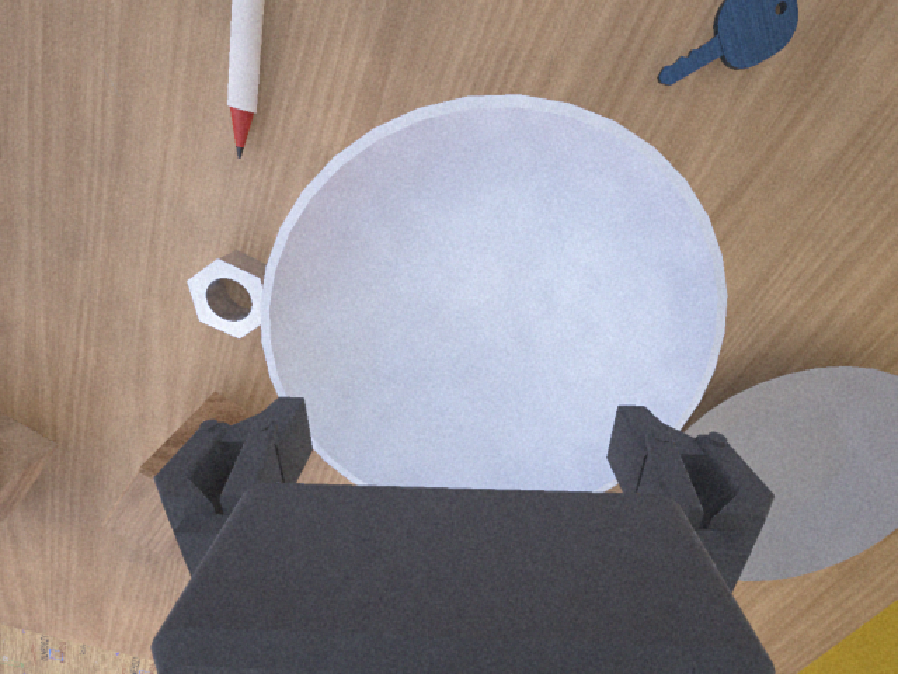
For the fingers to line up with pixel (x=850, y=260), the hand should shift eighteen centimetres to the right.
The side of the gripper that the key is on is the right.
The nut lies roughly thirteen centimetres from the fingertips.
